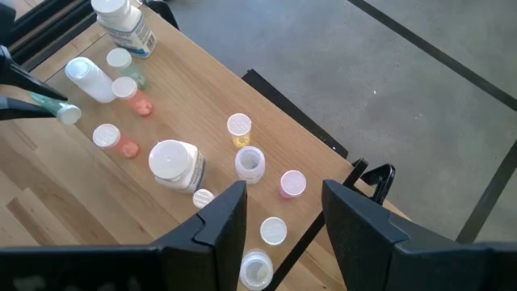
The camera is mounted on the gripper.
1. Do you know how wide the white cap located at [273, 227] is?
3.1 centimeters
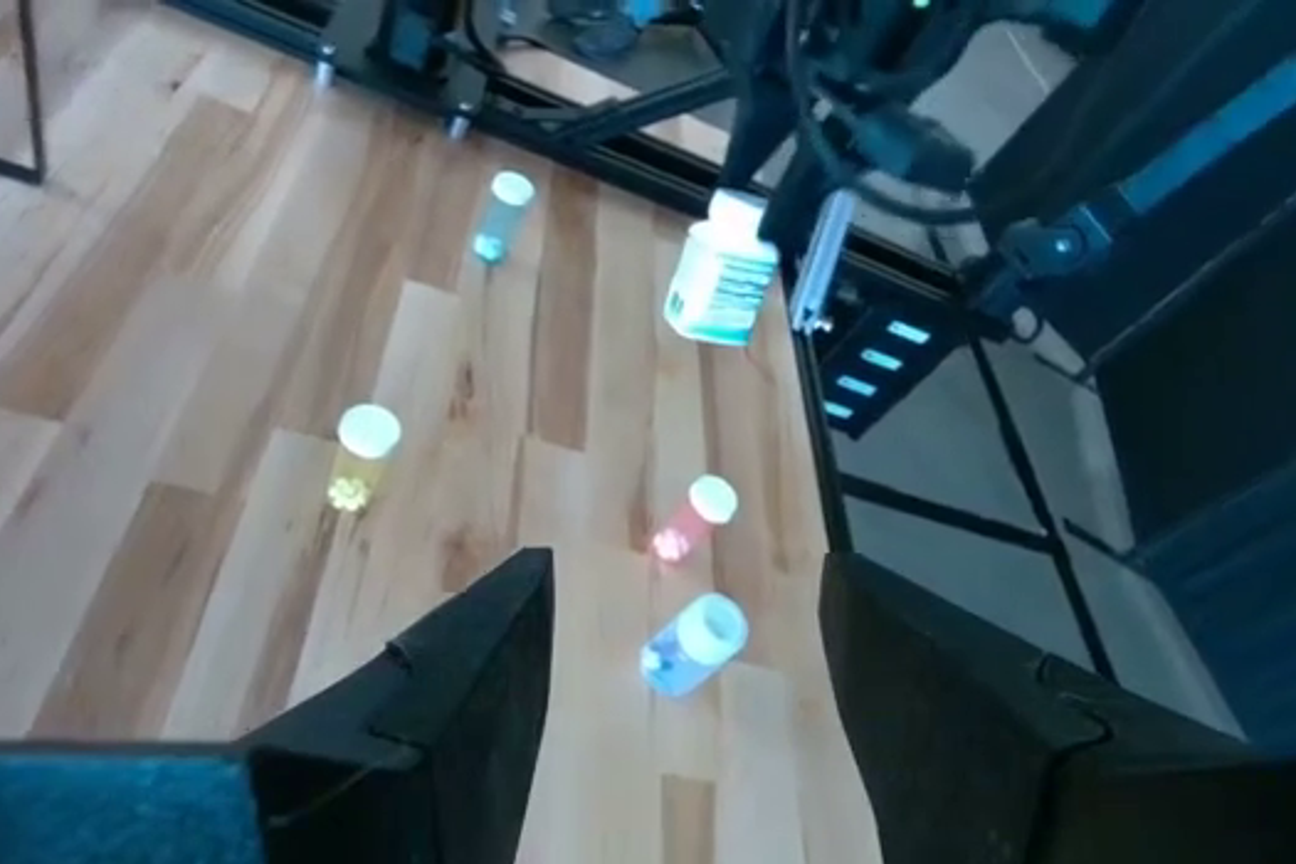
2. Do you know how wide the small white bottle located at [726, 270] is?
5.5 centimeters
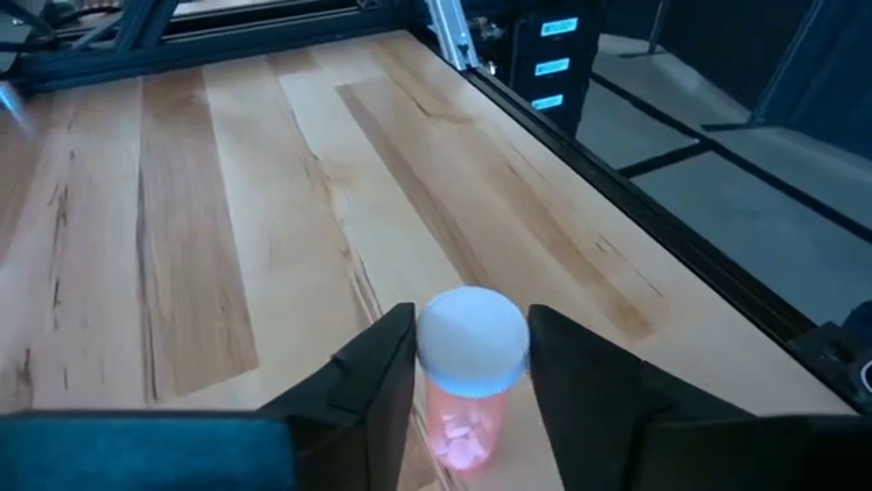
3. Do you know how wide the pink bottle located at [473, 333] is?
2.1 centimeters
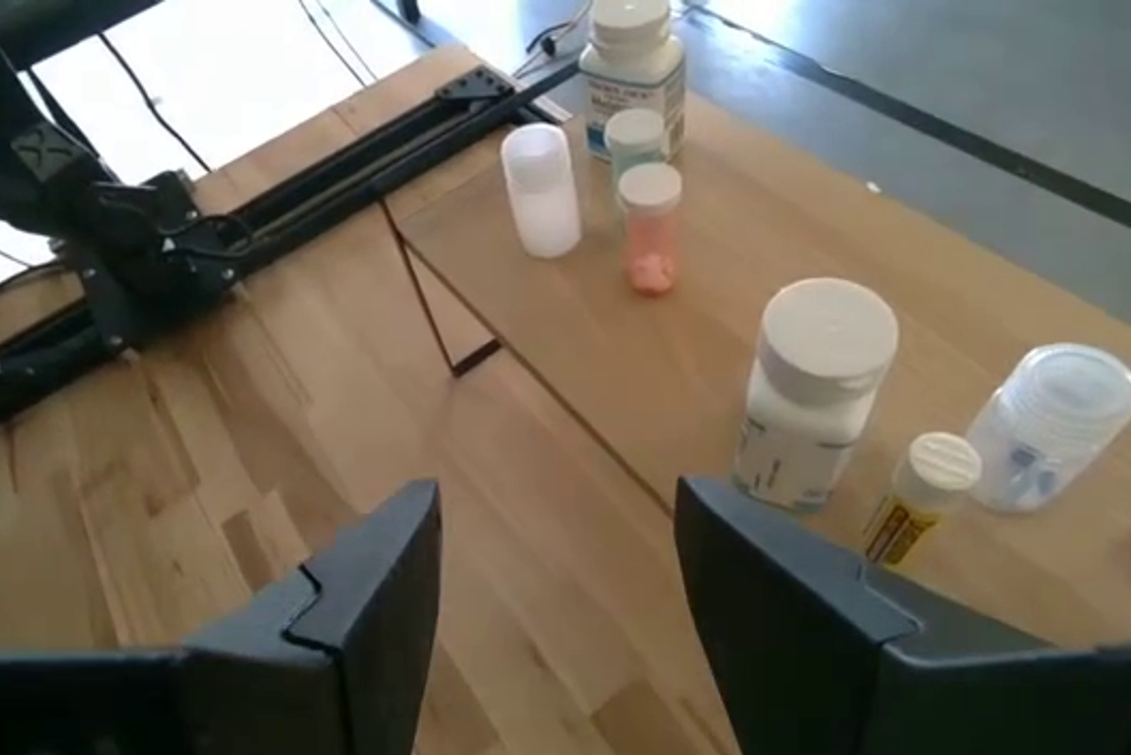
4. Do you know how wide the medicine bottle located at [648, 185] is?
2.4 centimeters
